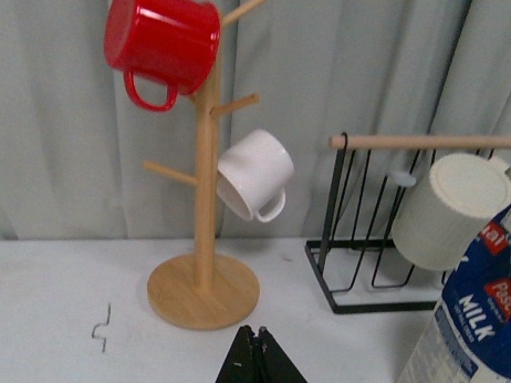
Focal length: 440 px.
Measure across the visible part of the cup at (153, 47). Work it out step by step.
Physical size ≈ 8.7 cm
Opposite edges: (105, 32), (211, 66)
Size in pixels = √((211 - 105)² + (66 - 32)²) = 111 px
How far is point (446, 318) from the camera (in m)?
0.323
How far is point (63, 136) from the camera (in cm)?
48.8
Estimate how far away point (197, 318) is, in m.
0.457
